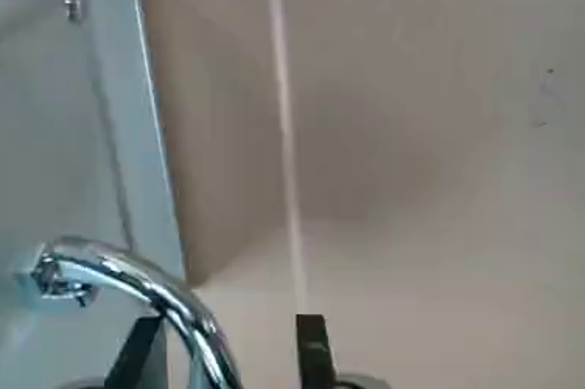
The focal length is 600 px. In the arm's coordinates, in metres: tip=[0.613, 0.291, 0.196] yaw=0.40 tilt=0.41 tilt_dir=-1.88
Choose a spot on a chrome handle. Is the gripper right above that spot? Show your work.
Chrome handle: at (185, 319)
Spot straight below the gripper: (348, 91)
Gap right in the picture: about -0.012 m
Gap up in the picture: about 0.007 m (measured parallel to the ground, though from here the point appears below the landing spot)
Picture right, in the arm's axes = (cos(yaw), sin(yaw)) = (cos(0.40), sin(0.40)) = (0.921, 0.389)
Picture up, in the arm's axes = (-sin(yaw), cos(yaw)) = (-0.389, 0.921)
Move = gap right * picture right + gap up * picture up = -0.012 * (0.921, 0.389) + 0.007 * (-0.389, 0.921) = (-0.014, 0.002) m
New position = tip + move = (0.613, 0.291) + (-0.014, 0.002) = (0.599, 0.293) m
Length of the move = sqrt((-0.014)^2 + 0.002^2) = 0.014 m
Lined up (within 0.02 m)? 0.014 < 0.02, so yes
